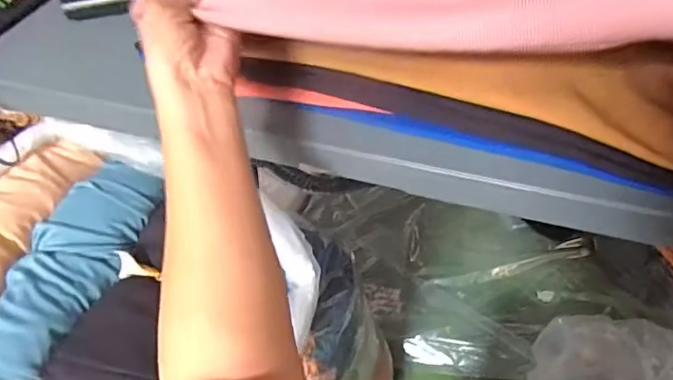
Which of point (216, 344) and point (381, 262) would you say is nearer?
point (216, 344)

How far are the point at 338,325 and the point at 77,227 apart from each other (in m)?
0.36

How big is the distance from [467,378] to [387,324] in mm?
203

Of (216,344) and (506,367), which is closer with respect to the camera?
(216,344)

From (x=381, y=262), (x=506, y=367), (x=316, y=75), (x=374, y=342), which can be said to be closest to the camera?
(x=316, y=75)

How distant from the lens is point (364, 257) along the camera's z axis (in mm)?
1194

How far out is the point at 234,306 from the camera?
0.34 meters

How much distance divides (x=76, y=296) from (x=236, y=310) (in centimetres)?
43.8

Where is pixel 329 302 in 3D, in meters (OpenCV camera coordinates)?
(-0.005, 0.140, 0.654)

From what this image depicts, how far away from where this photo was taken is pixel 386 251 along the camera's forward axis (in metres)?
1.19

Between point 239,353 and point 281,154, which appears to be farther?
point 281,154

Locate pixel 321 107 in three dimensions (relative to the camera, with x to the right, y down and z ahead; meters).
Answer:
(-0.011, -0.074, 0.483)

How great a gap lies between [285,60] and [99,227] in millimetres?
397

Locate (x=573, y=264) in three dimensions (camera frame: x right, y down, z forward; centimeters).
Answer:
(49.4, 15.6, 102.0)

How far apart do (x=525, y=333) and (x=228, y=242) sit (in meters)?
0.80

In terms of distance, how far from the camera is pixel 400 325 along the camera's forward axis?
1104 millimetres

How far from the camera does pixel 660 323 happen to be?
3.056ft

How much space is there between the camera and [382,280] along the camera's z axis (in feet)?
3.78

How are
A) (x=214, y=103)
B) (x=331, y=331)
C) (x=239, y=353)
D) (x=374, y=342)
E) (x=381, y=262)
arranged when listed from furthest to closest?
1. (x=381, y=262)
2. (x=374, y=342)
3. (x=331, y=331)
4. (x=214, y=103)
5. (x=239, y=353)

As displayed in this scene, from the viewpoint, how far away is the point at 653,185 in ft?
1.21

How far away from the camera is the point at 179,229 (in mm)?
359

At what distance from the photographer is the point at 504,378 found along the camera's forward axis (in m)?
1.01

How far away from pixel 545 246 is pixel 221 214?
939mm
